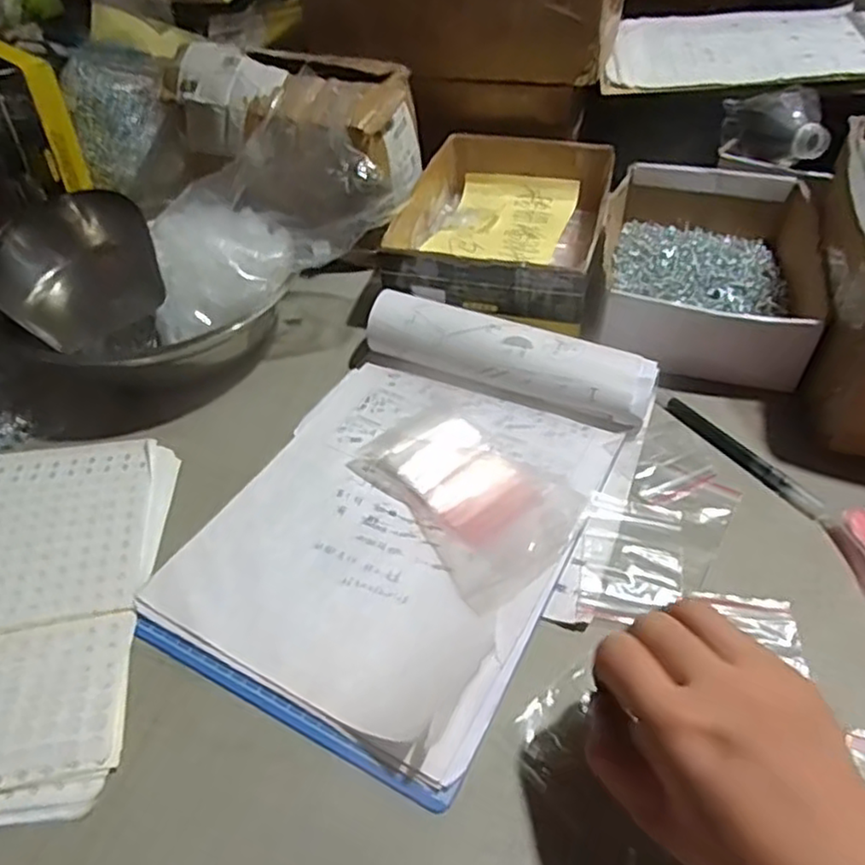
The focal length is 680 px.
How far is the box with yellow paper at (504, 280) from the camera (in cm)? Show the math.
Opposite edges: (381, 239), (588, 285)
Actual size ~ 19.9 cm
Size in pixels = sqrt((588 - 381)**2 + (285 - 239)**2) = 212 px
Distance from the camera = focal length * actual size / size in pixels = 680 * 19.9 / 212 = 63.8 cm
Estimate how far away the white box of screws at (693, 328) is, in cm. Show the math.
Opposite edges: (590, 322), (825, 322)
Actual size ~ 20.4 cm
Size in pixels = 825 - 590 = 235 px
Distance from the camera = focal length * actual size / size in pixels = 680 * 20.4 / 235 = 59.0 cm
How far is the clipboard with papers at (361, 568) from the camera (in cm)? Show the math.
Opposite edges: (530, 326), (294, 728)
Actual size ~ 30.2 cm
Size in pixels = sqrt((530 - 294)**2 + (728 - 326)**2) = 466 px
Distance from the camera = focal length * actual size / size in pixels = 680 * 30.2 / 466 = 44.1 cm
